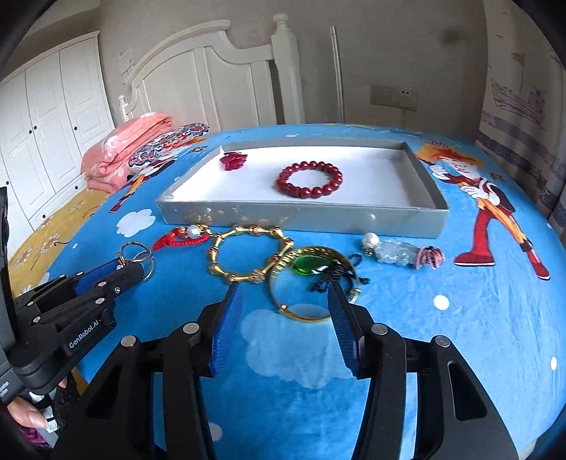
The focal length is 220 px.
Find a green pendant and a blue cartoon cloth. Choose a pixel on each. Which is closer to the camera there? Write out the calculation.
Green pendant: pixel (307, 265), depth: about 15.6 cm
Blue cartoon cloth: pixel (286, 396), depth: about 9.4 cm
Depths: 9.4 < 15.6
Closer: blue cartoon cloth
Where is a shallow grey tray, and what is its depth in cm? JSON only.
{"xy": [388, 194], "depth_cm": 21.7}
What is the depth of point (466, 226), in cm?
16.6
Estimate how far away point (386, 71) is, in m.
0.539
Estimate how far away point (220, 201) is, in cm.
18.9
